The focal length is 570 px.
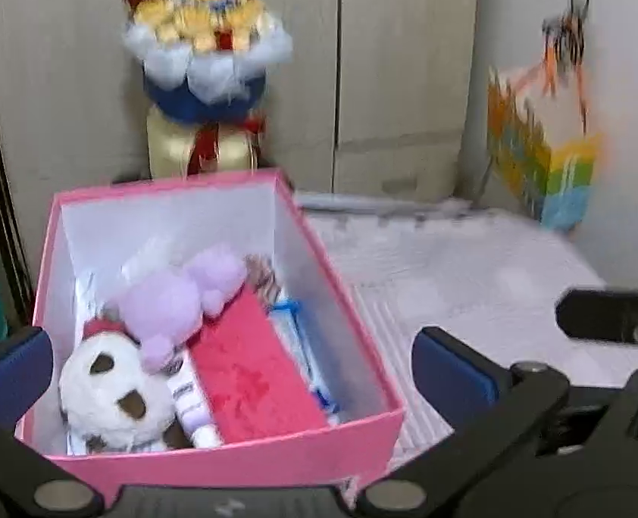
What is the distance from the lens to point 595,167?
919mm

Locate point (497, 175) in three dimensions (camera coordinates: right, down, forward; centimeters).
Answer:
(40.5, -17.9, 122.3)

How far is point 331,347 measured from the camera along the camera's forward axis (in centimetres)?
41.1

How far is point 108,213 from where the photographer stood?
1.573 ft

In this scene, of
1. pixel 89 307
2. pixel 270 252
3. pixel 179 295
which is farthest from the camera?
pixel 270 252

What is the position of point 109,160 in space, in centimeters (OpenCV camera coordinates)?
(-41.8, -19.7, 106.9)

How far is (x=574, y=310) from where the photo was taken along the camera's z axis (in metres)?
0.19

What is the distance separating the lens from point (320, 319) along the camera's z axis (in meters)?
0.43

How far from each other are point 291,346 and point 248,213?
0.14m

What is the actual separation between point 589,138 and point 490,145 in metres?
0.27

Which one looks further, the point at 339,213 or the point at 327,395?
the point at 339,213

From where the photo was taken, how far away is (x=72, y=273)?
19.37 inches

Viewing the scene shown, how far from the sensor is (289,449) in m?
0.28

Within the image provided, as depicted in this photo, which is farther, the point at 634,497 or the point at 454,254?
the point at 454,254

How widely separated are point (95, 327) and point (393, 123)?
976 mm

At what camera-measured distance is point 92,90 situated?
0.98 meters

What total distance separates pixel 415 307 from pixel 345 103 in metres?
0.75

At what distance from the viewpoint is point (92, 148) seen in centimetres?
104.2

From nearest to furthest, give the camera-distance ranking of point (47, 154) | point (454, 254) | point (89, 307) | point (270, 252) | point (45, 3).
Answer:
point (89, 307), point (270, 252), point (454, 254), point (45, 3), point (47, 154)

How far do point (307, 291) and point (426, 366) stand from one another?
1.080 ft

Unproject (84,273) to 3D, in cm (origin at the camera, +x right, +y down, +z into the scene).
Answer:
(-22.1, 1.6, 50.5)

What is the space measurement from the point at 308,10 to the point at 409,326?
30.22 inches

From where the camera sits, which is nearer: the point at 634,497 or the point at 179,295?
the point at 634,497
